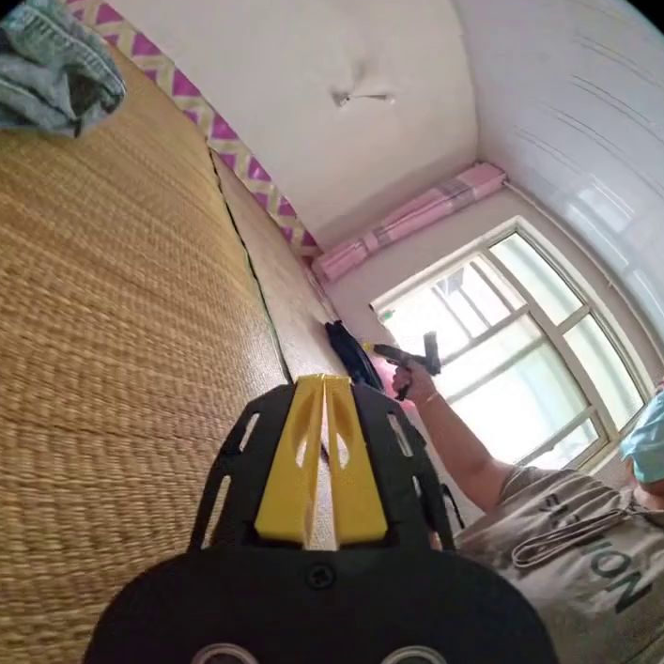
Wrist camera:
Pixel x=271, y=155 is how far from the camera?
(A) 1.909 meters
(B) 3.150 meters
A
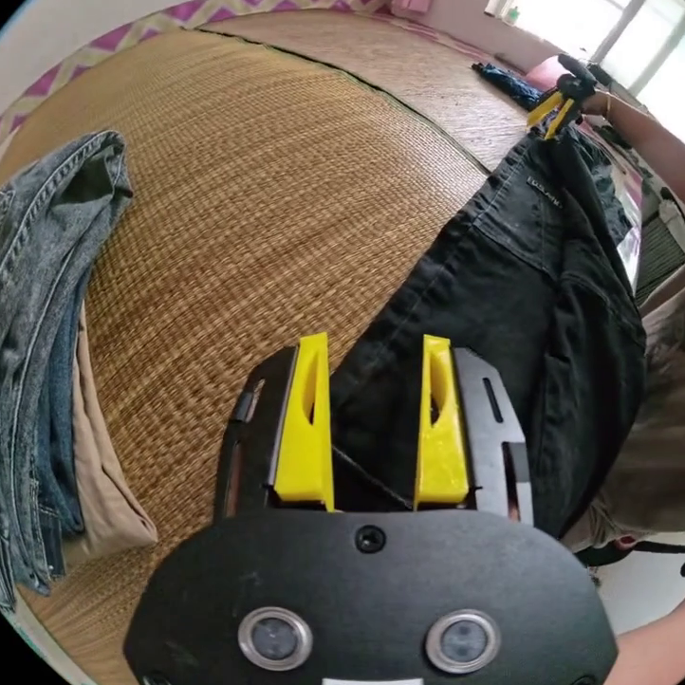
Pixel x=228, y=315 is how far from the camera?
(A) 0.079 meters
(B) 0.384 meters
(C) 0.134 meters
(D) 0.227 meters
D
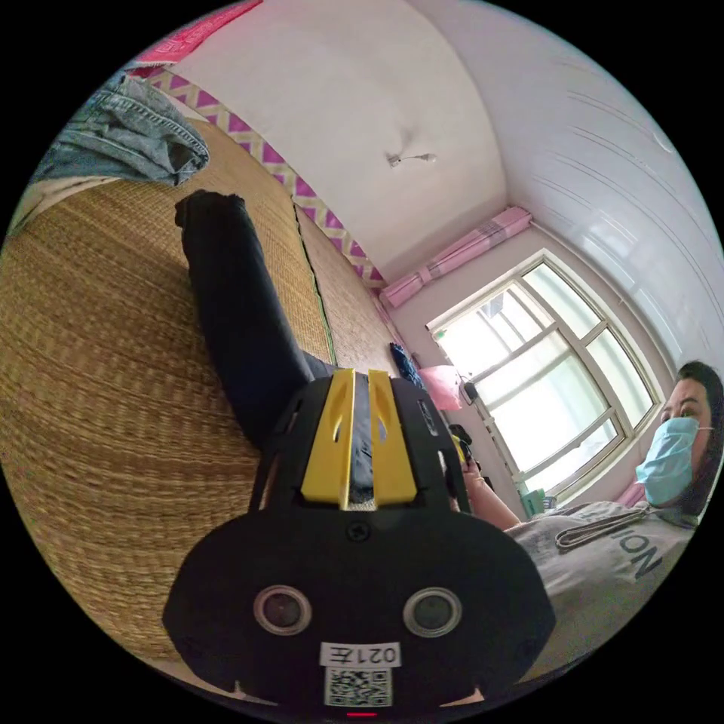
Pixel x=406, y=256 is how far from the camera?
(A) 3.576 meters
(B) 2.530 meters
B
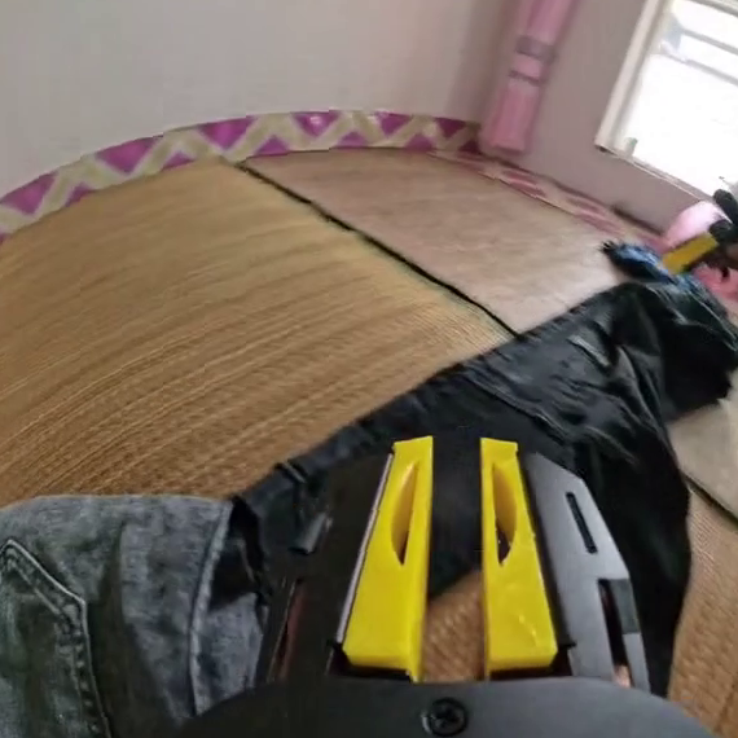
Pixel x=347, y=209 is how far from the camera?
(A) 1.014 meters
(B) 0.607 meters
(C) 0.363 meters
A
